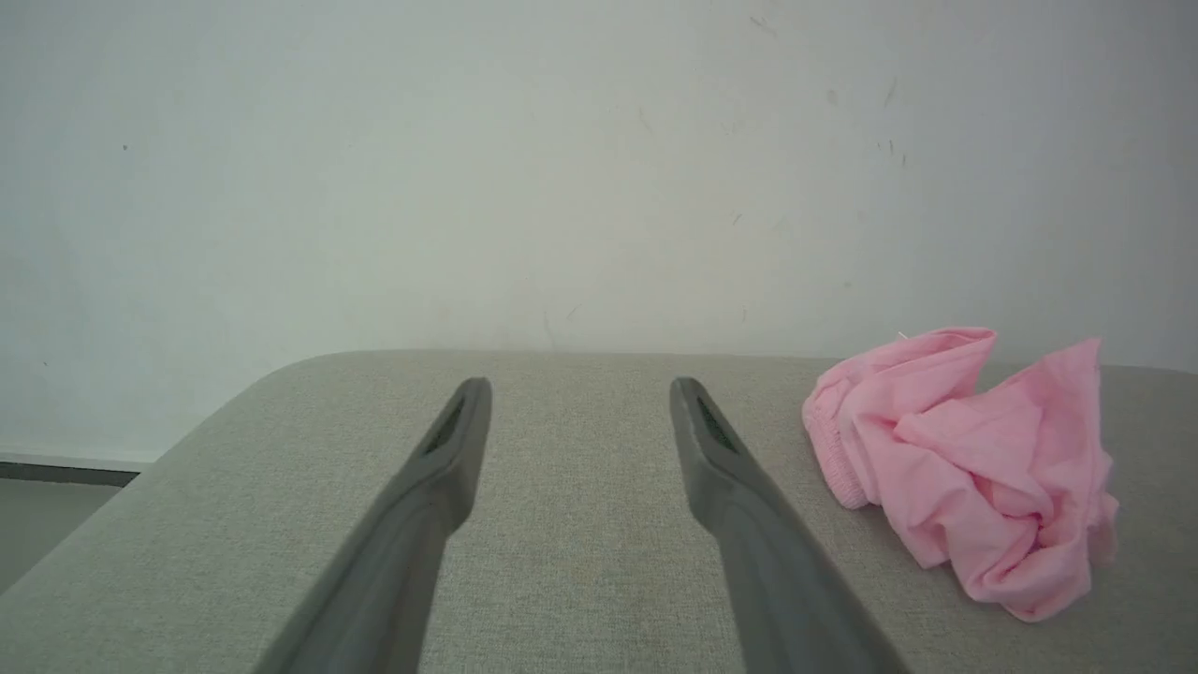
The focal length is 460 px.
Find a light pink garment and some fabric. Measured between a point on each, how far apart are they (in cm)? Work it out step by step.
Light pink garment: pixel (979, 466), depth: about 21.7 cm
Fabric: pixel (580, 588), depth: about 23.6 cm
Offset across the image: about 20.7 cm
Depth offset = 23.6 - 21.7 = 1.9 cm
Total distance = sqrt(offset across the image^2 + depth offset^2) = sqrt(20.7^2 + 1.9^2) = 20.8 cm
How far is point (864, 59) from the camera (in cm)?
46.5
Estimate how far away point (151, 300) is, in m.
0.644
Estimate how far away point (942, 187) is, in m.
0.520
